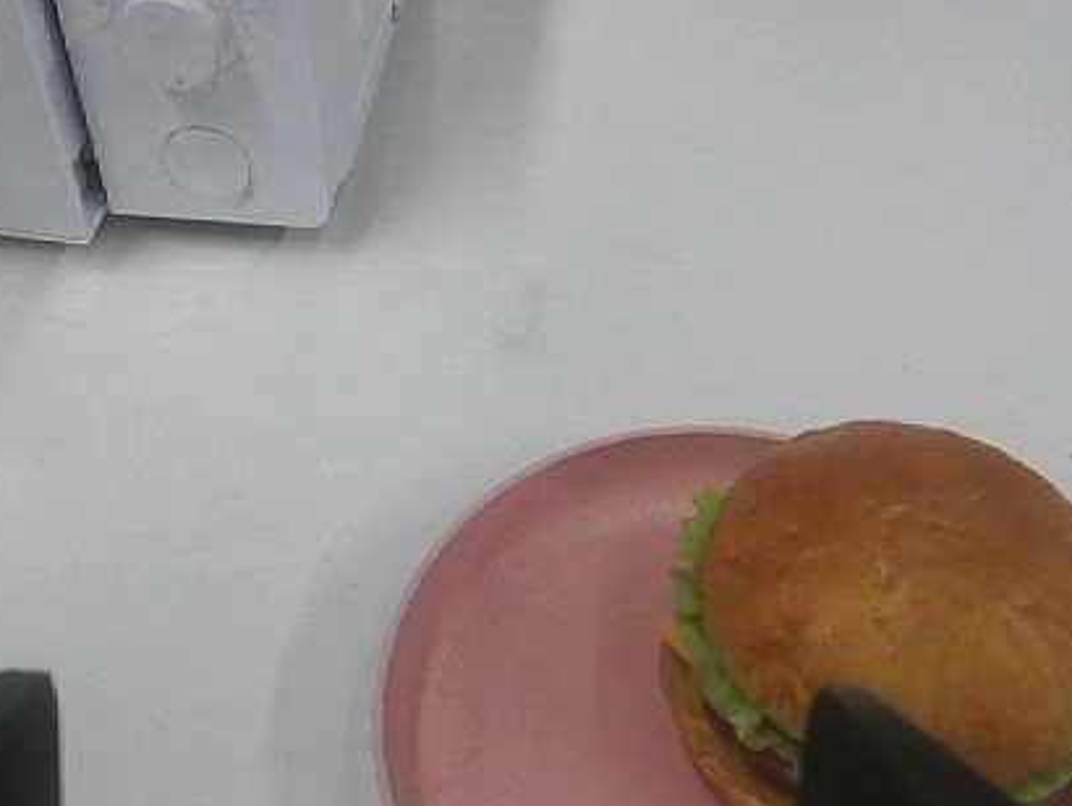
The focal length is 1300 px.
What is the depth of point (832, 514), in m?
0.322
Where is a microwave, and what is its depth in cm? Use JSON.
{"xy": [32, 45], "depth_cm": 48.8}
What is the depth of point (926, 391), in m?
0.488
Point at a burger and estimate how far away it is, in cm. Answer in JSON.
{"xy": [892, 558], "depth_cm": 31.1}
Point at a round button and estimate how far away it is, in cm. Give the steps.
Pixel: (207, 163)
Edges: (162, 159), (250, 167)
Size in pixels = sqrt((250 - 162)**2 + (167 - 159)**2) = 88 px
Actual size ~ 3.6 cm
Distance = focal length * actual size / size in pixels = 1300 * 3.6 / 88 = 53.2 cm
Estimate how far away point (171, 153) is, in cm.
51.8
